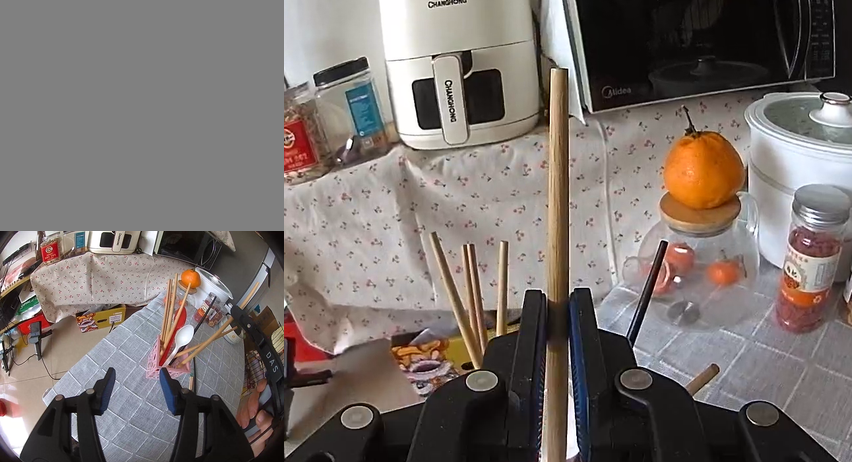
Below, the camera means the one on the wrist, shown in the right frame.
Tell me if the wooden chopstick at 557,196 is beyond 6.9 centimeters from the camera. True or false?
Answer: True.
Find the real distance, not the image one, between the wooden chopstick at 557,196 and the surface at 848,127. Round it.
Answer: It comes to 42 centimeters.
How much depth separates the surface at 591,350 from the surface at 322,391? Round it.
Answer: Approximately 60 centimeters.
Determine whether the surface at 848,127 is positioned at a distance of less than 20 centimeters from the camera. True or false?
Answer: False.
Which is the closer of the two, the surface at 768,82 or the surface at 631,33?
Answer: The surface at 631,33 is nearer.
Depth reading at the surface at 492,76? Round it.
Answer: I'd estimate 52 centimeters.
